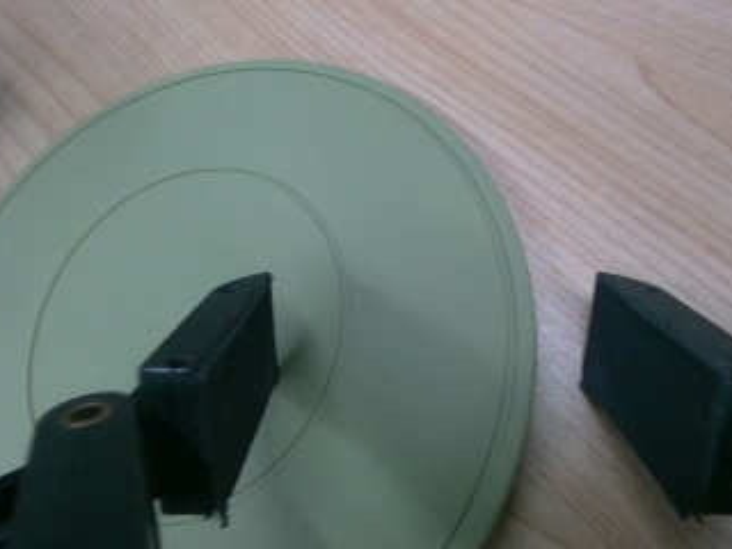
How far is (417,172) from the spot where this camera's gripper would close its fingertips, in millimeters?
32

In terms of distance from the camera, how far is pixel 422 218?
0.099 m

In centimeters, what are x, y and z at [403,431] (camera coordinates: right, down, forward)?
(0.7, 2.8, 8.7)

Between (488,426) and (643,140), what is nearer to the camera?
(488,426)

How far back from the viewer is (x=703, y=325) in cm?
6.9

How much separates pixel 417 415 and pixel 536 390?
32mm

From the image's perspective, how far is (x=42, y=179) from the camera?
0.143 meters

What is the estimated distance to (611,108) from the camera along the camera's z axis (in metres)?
0.121

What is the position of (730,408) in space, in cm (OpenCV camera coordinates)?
(4.6, 1.7, 6.0)

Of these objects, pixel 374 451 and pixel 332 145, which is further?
pixel 332 145

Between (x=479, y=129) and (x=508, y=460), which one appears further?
(x=479, y=129)

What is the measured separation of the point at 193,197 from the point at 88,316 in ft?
0.118

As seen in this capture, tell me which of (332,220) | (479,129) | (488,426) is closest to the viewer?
(488,426)

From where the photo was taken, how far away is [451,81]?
0.137 meters

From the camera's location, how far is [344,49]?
0.151 metres

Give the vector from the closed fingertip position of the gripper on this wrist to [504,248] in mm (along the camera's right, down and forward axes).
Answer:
(12, -11, -18)

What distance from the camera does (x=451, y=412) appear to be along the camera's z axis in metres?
0.086

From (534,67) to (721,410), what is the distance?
0.333ft

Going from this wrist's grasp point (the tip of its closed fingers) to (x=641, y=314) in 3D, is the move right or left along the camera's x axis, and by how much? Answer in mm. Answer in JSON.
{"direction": "right", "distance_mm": 28}

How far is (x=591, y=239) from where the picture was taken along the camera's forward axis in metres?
0.113

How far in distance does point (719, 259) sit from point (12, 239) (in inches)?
6.80

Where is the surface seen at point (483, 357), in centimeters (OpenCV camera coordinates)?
(2.1, 1.5, 8.8)

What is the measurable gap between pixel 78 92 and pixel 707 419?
8.12 inches

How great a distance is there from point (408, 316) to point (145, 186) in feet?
0.261

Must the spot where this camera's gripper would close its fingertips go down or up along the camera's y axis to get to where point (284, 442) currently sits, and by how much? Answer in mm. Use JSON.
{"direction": "down", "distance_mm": 24}

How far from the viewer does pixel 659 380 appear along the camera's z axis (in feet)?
0.231

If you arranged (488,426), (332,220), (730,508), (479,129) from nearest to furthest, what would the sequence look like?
(730,508) → (488,426) → (332,220) → (479,129)
